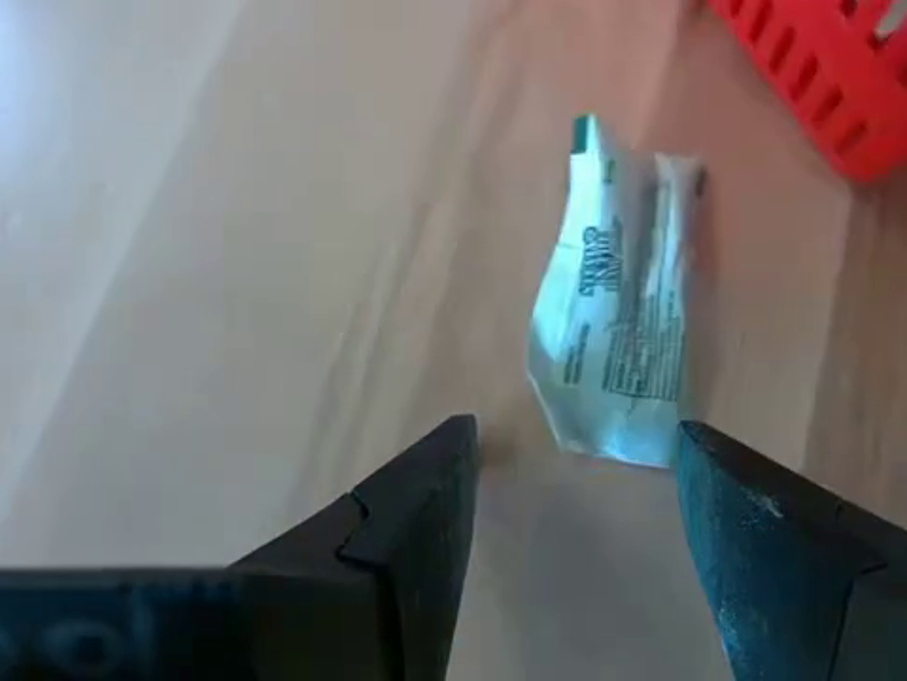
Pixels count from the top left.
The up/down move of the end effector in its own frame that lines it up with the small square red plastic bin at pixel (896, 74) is 0.063 metres up.
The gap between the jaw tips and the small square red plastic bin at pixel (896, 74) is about 0.078 metres.
